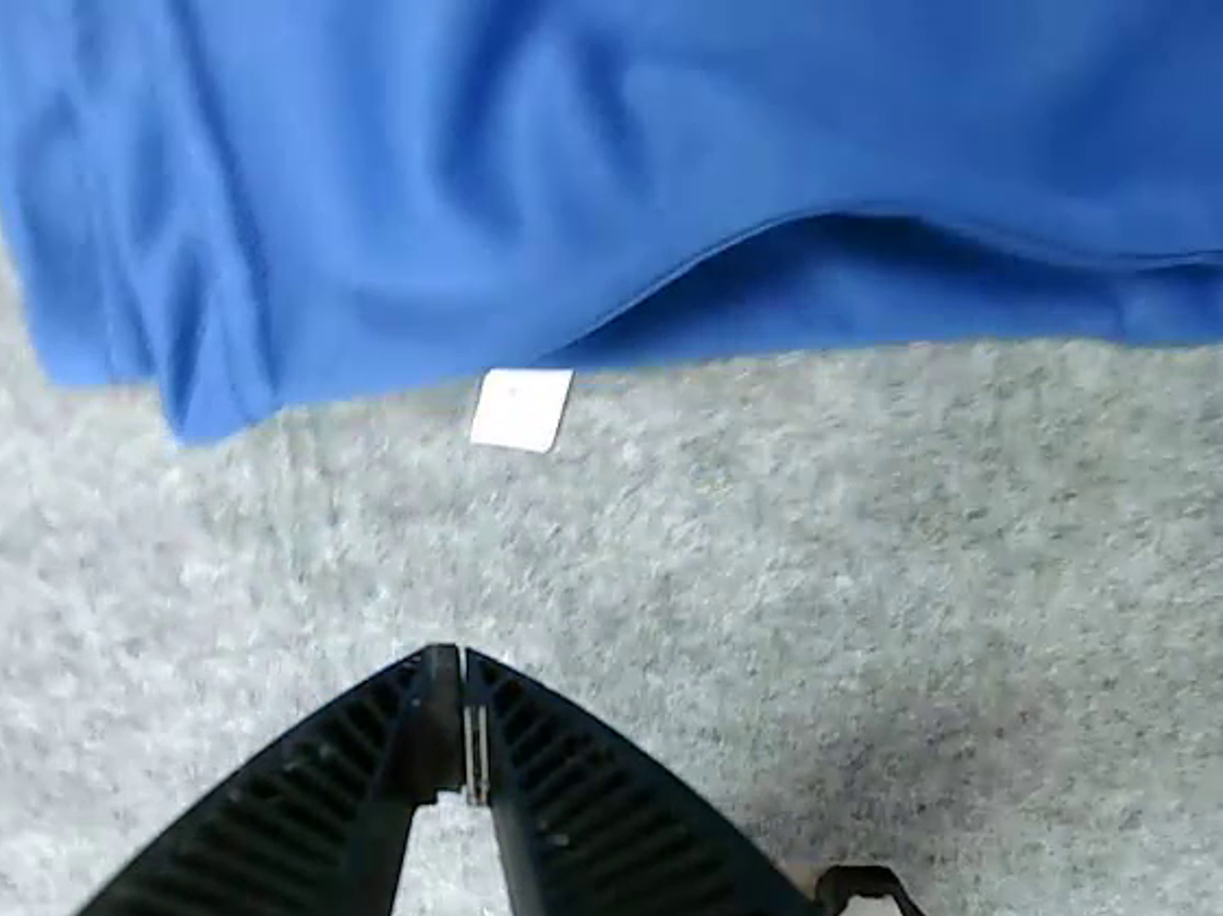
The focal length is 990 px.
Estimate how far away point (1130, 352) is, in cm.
17.1
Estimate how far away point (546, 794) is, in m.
0.102
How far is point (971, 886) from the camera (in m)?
0.227
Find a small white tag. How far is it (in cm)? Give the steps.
Position in the image: (522, 406)
Opposite edges: (478, 401), (562, 413)
Apparent size = sqrt((562 - 478)^2 + (413 - 401)^2) = 85 px
Actual size ≈ 1.5 cm
Distance = focal length * actual size / apparent size = 990 * 1.5 / 85 = 17.5 cm
